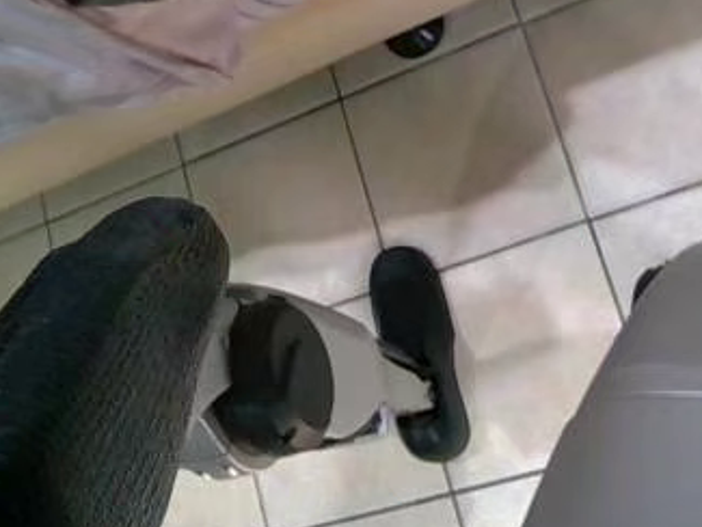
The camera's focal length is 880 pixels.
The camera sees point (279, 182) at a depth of 81.9 cm.
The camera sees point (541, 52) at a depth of 72.0 cm.
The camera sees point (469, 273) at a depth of 75.0 cm.
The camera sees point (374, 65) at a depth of 77.6 cm.
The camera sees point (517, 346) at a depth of 73.4 cm.
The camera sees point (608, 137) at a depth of 69.8 cm.
